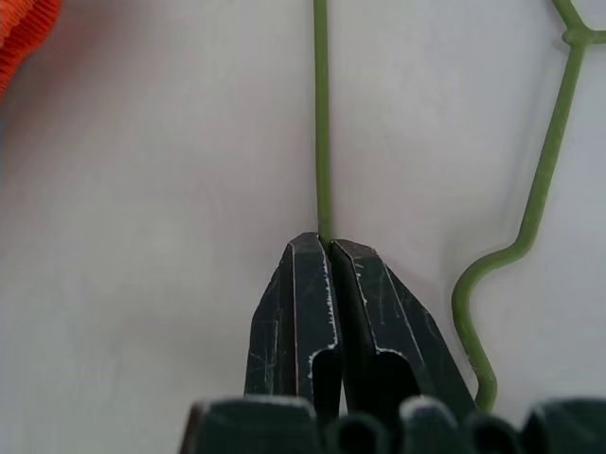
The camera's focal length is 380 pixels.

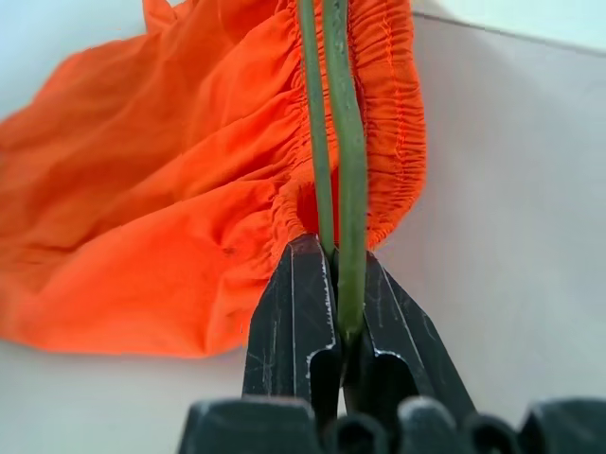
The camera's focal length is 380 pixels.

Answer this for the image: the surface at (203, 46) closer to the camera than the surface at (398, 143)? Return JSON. {"result": false}
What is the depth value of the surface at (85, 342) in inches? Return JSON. {"result_in": 6.6}
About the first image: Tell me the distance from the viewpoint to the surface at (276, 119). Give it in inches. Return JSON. {"result_in": 4.5}
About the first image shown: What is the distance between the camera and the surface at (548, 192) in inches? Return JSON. {"result_in": 4.1}
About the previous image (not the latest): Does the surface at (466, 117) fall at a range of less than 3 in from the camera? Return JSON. {"result": false}
